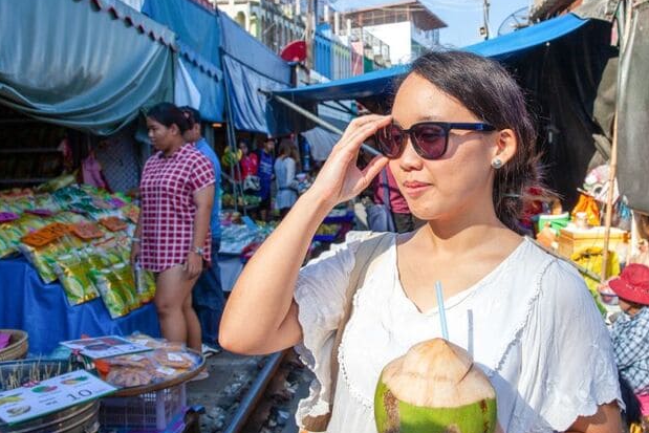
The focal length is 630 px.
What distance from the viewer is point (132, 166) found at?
853 centimetres

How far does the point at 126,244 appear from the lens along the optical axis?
6579 mm

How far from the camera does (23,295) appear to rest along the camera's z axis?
512 cm

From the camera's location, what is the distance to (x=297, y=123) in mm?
13754

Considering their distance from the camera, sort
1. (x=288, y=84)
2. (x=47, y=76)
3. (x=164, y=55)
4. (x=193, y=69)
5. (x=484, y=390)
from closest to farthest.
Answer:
(x=484, y=390)
(x=47, y=76)
(x=164, y=55)
(x=193, y=69)
(x=288, y=84)

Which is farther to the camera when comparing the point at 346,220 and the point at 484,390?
the point at 346,220

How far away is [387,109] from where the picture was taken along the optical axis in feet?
6.93

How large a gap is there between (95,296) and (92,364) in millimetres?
2161

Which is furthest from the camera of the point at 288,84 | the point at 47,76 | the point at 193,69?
the point at 288,84

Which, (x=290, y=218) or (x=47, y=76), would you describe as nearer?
(x=290, y=218)

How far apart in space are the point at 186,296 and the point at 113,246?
159 centimetres

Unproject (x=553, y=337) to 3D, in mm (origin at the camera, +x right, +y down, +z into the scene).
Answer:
(533, 281, 1444)

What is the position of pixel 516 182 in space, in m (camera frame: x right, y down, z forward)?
(0.54, -0.09, 1.76)

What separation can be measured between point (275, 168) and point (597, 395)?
1297 cm

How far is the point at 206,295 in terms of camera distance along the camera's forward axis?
246 inches

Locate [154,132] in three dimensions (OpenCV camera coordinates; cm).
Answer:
(-132, -65, 492)

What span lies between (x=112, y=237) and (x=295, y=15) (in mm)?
24112

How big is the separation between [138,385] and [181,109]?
2884 millimetres

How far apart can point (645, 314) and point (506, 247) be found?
3.48 metres

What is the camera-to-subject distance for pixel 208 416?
467cm

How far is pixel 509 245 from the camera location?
5.35 feet

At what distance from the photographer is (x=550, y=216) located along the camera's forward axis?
922 centimetres

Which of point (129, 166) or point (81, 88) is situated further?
point (129, 166)
